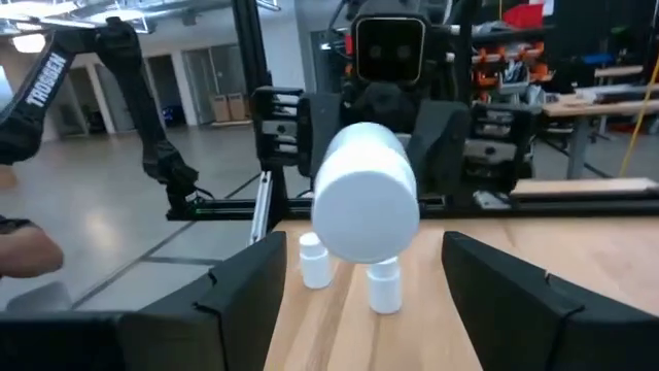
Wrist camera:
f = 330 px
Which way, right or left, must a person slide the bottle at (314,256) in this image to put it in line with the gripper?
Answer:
right
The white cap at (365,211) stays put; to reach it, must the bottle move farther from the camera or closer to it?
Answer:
closer
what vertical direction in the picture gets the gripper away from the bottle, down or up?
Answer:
up
